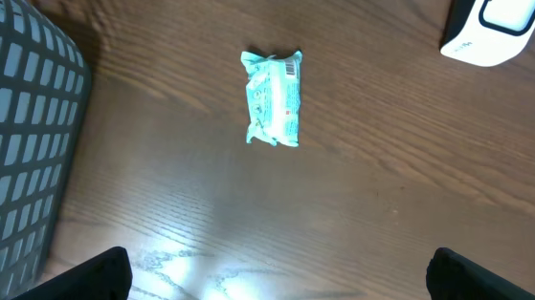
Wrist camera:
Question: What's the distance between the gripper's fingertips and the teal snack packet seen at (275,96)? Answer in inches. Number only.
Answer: 12.2

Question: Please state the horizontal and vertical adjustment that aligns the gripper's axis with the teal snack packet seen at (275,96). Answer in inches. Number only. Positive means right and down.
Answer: -0.1, 1.4

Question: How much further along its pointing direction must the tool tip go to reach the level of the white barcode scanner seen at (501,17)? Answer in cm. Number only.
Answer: 34.1

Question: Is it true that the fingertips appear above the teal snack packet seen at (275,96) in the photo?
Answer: no

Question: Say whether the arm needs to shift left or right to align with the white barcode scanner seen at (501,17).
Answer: right

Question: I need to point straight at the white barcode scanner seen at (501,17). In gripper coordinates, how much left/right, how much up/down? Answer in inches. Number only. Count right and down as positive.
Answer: 10.8, -2.2

